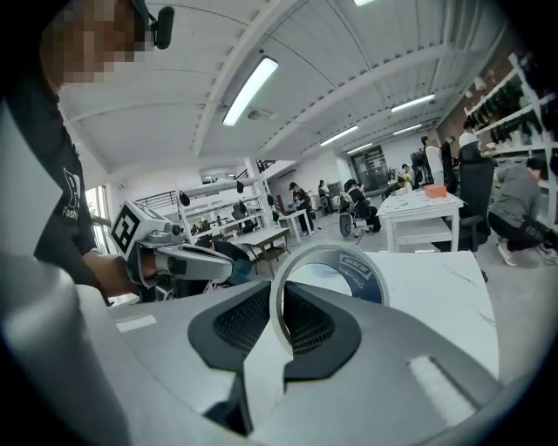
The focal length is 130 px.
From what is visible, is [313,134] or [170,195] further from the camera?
[170,195]

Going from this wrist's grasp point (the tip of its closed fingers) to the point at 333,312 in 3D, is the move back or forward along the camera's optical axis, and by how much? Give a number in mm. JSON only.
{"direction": "back", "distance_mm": 49}

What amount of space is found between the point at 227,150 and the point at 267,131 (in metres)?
1.148

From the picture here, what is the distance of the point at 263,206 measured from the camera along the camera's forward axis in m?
3.524

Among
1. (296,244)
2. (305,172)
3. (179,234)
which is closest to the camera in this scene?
(179,234)

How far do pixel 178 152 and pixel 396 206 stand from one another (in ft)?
12.561

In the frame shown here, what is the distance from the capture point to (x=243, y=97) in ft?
4.278

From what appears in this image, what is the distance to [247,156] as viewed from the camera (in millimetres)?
3501

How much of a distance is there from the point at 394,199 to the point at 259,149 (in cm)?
366.3

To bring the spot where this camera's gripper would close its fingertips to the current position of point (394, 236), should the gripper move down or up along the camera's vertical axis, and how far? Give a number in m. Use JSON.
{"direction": "down", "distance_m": 0.085}

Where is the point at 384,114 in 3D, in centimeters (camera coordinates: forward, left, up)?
(257.7, -303.5, 300.5)

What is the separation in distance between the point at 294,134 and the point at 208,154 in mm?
2364

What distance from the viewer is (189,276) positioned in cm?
13.9

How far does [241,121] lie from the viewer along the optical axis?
224.7 cm

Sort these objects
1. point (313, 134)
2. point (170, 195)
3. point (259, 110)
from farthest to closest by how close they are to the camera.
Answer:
point (170, 195)
point (313, 134)
point (259, 110)

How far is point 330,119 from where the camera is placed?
9.670ft

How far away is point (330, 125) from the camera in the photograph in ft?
10.586

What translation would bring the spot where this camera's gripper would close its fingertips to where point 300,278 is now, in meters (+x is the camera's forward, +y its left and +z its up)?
(0.433, -0.097, -0.207)

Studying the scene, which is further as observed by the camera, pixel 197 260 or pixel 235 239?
pixel 235 239

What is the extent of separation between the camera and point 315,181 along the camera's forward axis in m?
5.061

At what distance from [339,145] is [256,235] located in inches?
201.51

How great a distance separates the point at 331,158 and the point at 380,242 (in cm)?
383.3

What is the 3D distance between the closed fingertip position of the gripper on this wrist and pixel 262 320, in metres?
0.034

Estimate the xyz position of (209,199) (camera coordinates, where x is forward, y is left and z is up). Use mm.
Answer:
(7790, 4454, 1250)

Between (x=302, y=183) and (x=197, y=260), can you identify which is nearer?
(x=197, y=260)

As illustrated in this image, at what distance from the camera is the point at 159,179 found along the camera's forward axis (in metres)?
5.691

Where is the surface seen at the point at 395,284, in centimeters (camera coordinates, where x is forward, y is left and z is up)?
(30.3, -35.6, -20.3)
